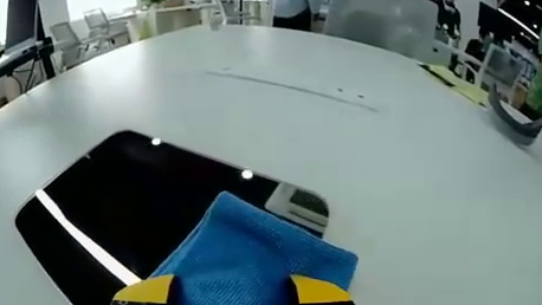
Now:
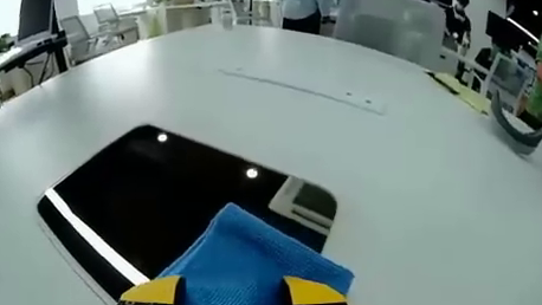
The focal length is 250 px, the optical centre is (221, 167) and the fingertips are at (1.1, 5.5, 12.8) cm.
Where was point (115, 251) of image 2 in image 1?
[108, 253]
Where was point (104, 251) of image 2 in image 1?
[97, 252]
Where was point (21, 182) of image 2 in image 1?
[8, 190]
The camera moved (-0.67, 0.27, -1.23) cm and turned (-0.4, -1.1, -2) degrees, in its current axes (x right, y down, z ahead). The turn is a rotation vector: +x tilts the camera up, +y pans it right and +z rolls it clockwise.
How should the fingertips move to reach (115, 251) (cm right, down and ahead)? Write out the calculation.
Same point in image 1: (108, 253)
Lens distortion: too large to triangulate
Depth by eye: about 15.7 cm
Right of the camera: about -7.4 cm
Down from the camera: about 5.9 cm
From the fingertips = (right, down, depth) - fingertips = (-7.4, 5.9, 15.7) - (1.1, 5.5, 12.8) = (-8.5, 0.4, 2.9) cm
Between the fingers? no
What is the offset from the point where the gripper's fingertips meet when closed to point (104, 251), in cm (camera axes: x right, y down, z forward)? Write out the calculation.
Same point in image 1: (97, 252)
Lens distortion: too large to triangulate
Depth by eye: about 15.6 cm
Right of the camera: about -8.2 cm
Down from the camera: about 5.9 cm
From the fingertips = (right, down, depth) - fingertips = (-8.2, 5.9, 15.6) - (1.1, 5.5, 12.8) = (-9.3, 0.4, 2.8) cm
Between the fingers? no
